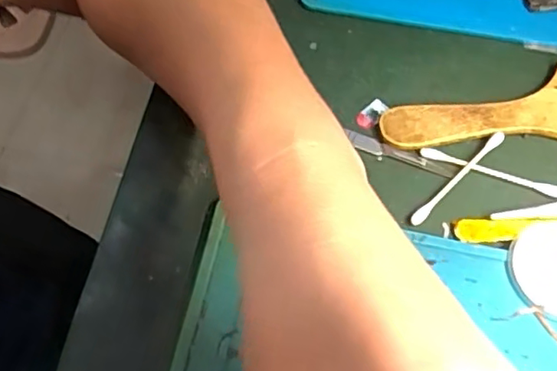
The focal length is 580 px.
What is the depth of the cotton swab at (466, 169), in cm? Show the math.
Endpoints: (410, 224), (503, 132)
True span: about 6.5 cm
Span in pixels = sqrt((503 - 410)^2 + (224 - 132)^2) = 131 px
Depth = focal length * true span / span in pixels = 580 * 6.5 / 131 = 28.8 cm
